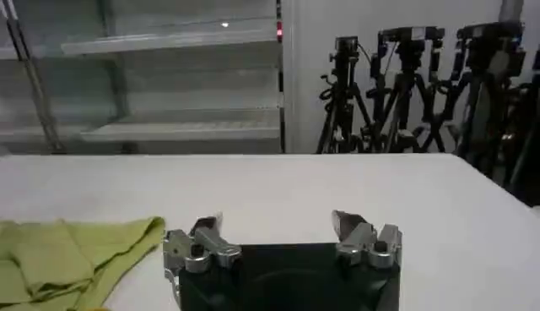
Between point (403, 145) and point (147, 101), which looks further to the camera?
point (147, 101)

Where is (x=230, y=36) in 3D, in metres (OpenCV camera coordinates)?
(-0.159, -0.463, 1.041)

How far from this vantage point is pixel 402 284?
0.988 ft

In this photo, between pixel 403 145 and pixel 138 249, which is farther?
pixel 403 145

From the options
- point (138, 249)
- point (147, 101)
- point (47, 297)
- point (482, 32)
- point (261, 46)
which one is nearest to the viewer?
point (47, 297)

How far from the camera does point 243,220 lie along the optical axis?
0.428 meters

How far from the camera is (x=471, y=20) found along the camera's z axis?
4.575 ft

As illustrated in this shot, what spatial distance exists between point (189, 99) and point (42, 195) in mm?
1027

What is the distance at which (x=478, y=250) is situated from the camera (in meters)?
0.343

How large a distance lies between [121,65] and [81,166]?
1.007 m

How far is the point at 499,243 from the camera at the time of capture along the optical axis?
35.2 centimetres

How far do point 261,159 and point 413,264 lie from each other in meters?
0.403

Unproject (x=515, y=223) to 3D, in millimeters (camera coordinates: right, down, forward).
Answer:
(339, 87, 387)

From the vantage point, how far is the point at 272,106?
1.441 metres

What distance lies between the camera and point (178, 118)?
136.4 centimetres

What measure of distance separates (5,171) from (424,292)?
897mm

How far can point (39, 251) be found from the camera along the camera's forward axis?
14.10 inches

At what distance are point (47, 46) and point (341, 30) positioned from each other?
130.9 cm

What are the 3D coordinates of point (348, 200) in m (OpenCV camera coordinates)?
(0.126, 0.066, 0.465)

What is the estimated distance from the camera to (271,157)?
0.666 m

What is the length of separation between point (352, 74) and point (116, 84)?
1.229 metres

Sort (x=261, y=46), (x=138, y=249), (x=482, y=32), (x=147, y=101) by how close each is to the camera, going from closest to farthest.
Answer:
(x=138, y=249) < (x=482, y=32) < (x=261, y=46) < (x=147, y=101)

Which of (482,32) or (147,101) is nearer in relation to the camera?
(482,32)
